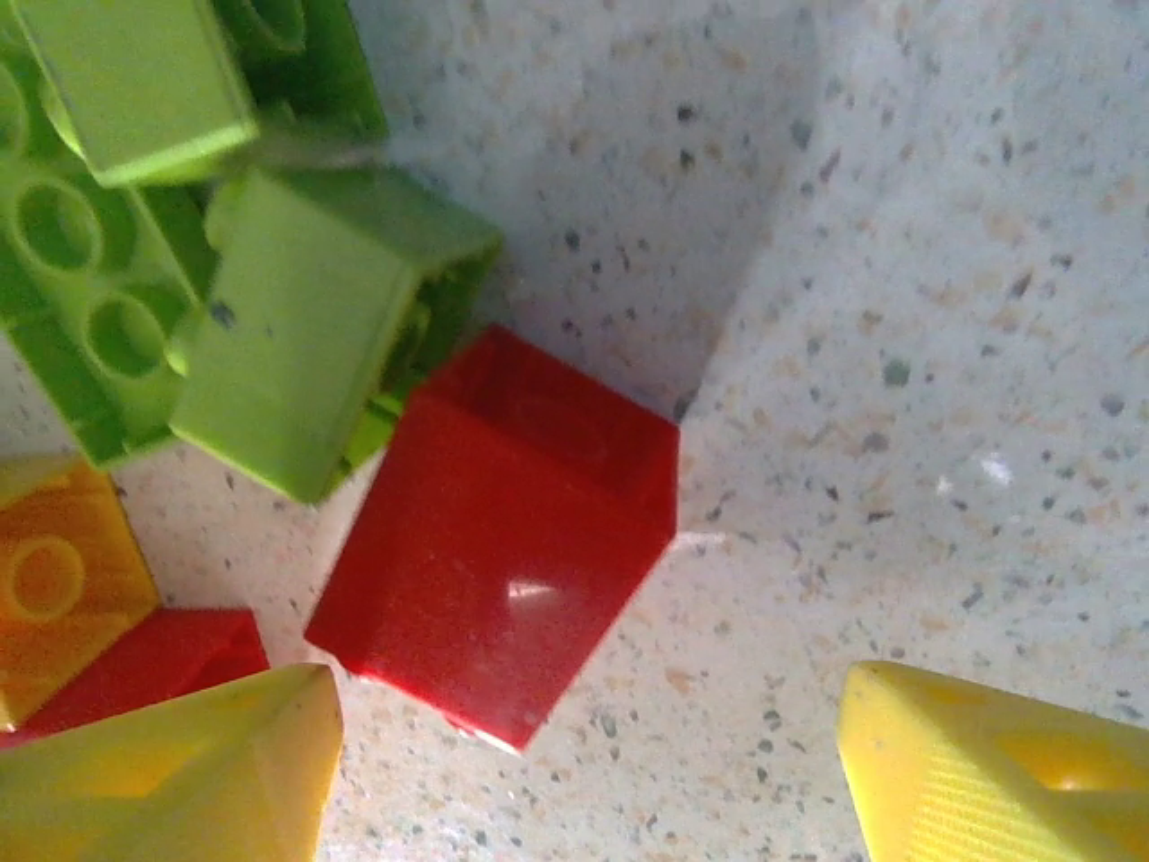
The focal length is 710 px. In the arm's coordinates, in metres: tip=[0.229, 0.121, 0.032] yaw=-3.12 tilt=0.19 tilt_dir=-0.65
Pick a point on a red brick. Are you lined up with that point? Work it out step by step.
Red brick: pixel (503, 561)
Spot straight below the gripper: (608, 600)
Error right in the picture: about -0.008 m
Error up in the picture: about 0.025 m
Picture right, in the arm's axes = (cos(yaw), sin(yaw)) = (cos(-3.12), sin(-3.12)) = (-1.000, -0.022)
Picture up, in the arm's axes = (-sin(yaw), cos(yaw)) = (0.022, -1.000)
Move = error right * picture right + error up * picture up = -0.008 * (-1.000, -0.022) + 0.025 * (0.022, -1.000) = (0.009, -0.025) m
Target = tip + move = (0.229, 0.121) + (0.009, -0.025) = (0.238, 0.096) m
Length of the move = sqrt(0.009^2 + (-0.025)^2) = 0.027 m
Lined up (within 0.02 m)? 0.027 >= 0.02, so no
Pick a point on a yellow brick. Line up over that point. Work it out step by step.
Yellow brick: pixel (63, 584)
Spot straight below the gripper: (608, 600)
Error right in the picture: about -0.086 m
Error up in the picture: about 0.006 m
Picture right, in the arm's axes = (cos(yaw), sin(yaw)) = (cos(-3.12), sin(-3.12)) = (-1.000, -0.022)
Picture up, in the arm's axes = (-sin(yaw), cos(yaw)) = (0.022, -1.000)
Move = error right * picture right + error up * picture up = -0.086 * (-1.000, -0.022) + 0.006 * (0.022, -1.000) = (0.086, -0.004) m
Target = tip + move = (0.229, 0.121) + (0.086, -0.004) = (0.315, 0.117) m
Length of the move = sqrt(0.086^2 + (-0.004)^2) = 0.086 m
Lined up before the move (within 0.02 m)? 0.086 >= 0.02, so no
